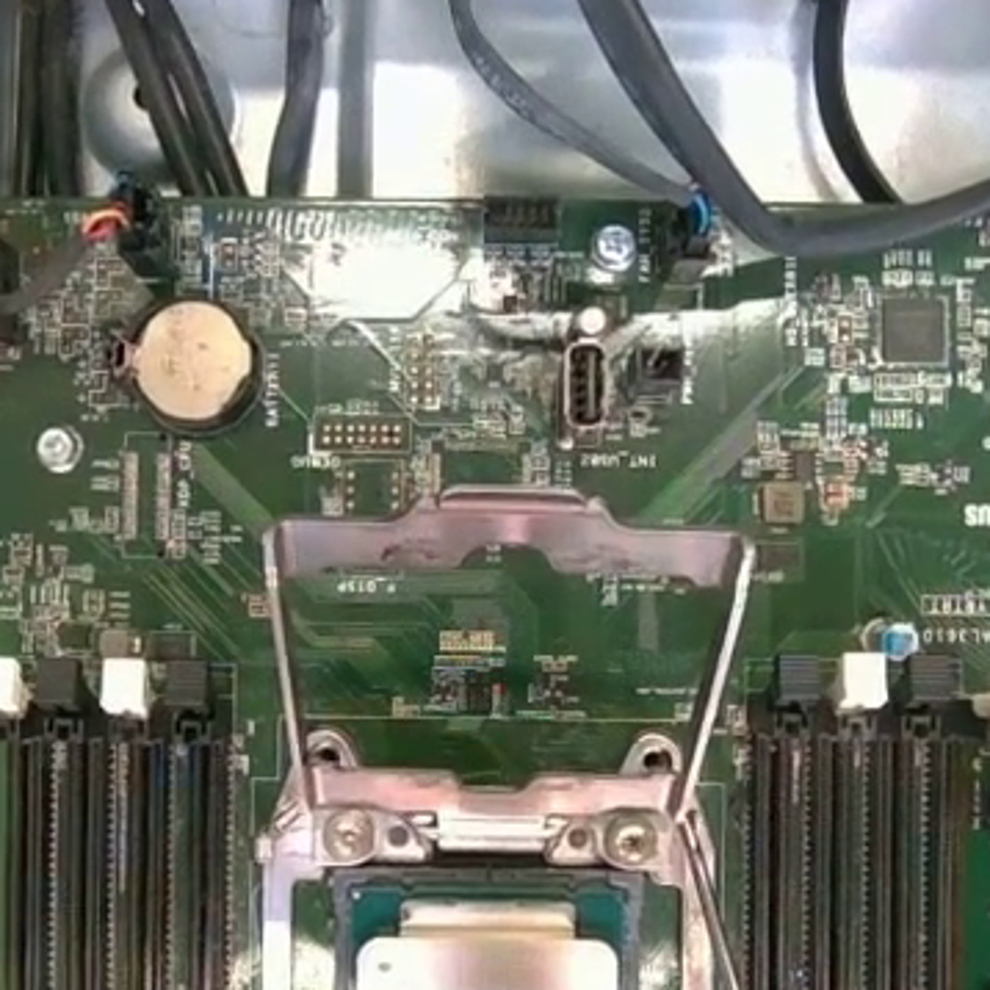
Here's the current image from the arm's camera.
the green board distance from lens	18.6 cm.
range to the round coin battery	18.1 cm.
estimated width of the round coin battery	2.4 cm.
the thin metal lever distance from viewpoint	18.3 cm.
spatial distance the thin metal lever seen at (725, 972) to the round coin battery seen at (194, 363)	13.4 cm.
